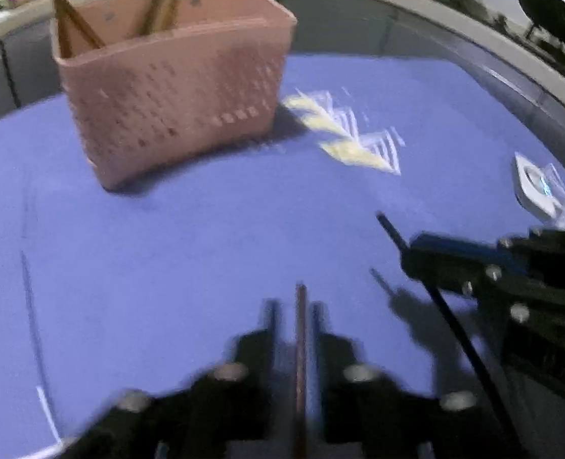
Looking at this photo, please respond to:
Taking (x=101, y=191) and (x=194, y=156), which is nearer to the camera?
(x=101, y=191)

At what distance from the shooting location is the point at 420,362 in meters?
0.165

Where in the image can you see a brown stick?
(301, 350)

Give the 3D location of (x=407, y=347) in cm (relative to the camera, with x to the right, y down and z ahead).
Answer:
(7.6, 7.1, 16.9)

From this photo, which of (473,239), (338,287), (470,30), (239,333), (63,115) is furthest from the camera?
(470,30)

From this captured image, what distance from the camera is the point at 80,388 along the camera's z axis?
0.410 ft

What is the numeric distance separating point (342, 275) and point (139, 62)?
7.10 inches

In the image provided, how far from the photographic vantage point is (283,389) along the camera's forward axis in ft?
0.477

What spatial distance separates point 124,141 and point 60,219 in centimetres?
7.3

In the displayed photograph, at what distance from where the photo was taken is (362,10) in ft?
1.981

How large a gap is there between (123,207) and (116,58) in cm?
10.2

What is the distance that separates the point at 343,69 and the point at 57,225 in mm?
394

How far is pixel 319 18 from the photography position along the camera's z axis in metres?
0.704

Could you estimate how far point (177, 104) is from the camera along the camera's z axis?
0.624 ft

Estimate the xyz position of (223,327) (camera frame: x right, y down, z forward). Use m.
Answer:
(-0.033, 0.053, 0.162)

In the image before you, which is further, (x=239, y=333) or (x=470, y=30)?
(x=470, y=30)

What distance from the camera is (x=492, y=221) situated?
249 mm

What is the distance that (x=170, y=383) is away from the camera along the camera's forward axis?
139mm
